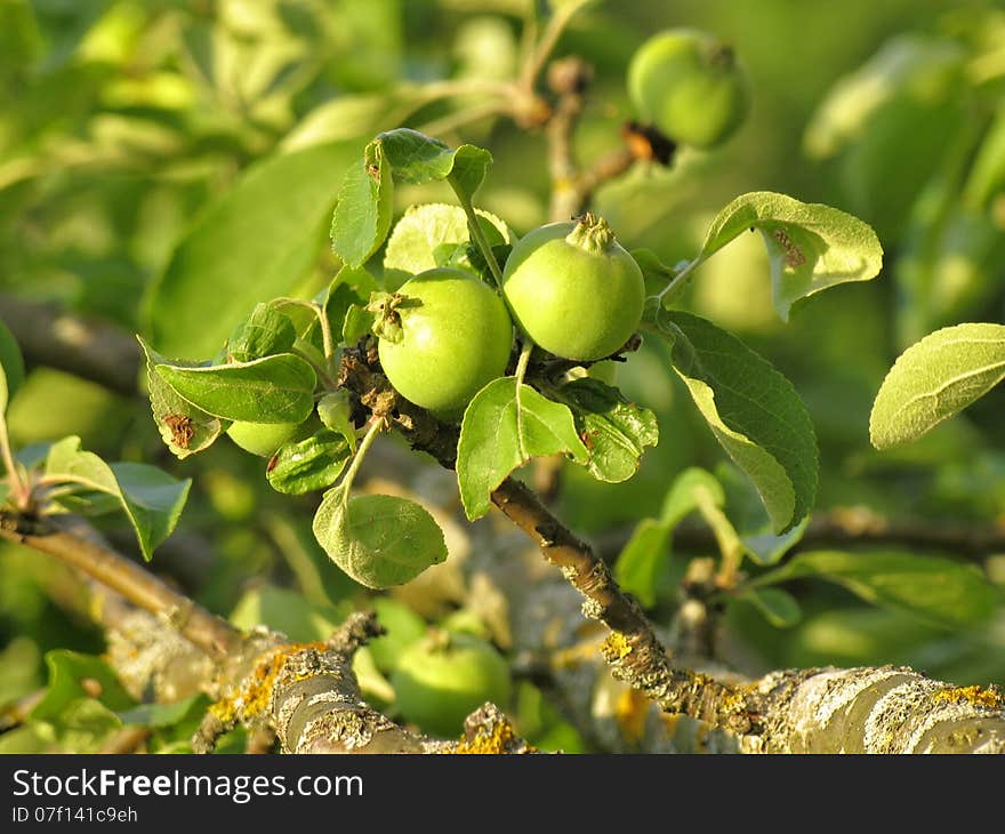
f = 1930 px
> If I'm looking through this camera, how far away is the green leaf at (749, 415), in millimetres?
416 mm
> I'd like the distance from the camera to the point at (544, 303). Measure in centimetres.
38.4 cm
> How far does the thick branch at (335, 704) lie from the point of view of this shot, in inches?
16.9 in
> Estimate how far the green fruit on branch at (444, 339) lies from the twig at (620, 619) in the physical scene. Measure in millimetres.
81 mm
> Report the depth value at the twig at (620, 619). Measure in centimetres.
42.2 cm
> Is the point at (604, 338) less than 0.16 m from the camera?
No
